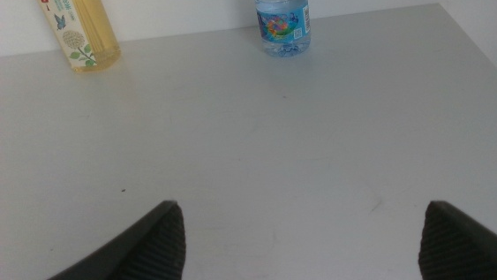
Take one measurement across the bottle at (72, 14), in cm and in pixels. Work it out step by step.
Physical size ≈ 7.0 cm
Opposite edges: (50, 23), (101, 3)
Size in the image = √((101 - 50)² + (23 - 3)²) = 55 px
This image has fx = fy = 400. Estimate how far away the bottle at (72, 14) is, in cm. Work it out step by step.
Distance = focal length × physical size / size in the image = 400 × 7.0 / 55 = 50.9 cm
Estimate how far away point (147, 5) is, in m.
0.601
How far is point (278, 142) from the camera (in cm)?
37.6
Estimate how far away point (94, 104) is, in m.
0.480
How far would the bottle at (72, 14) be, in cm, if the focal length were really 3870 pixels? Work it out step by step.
Distance = focal length × physical size / size in the image = 3870 × 7.0 / 55 = 492.5 cm
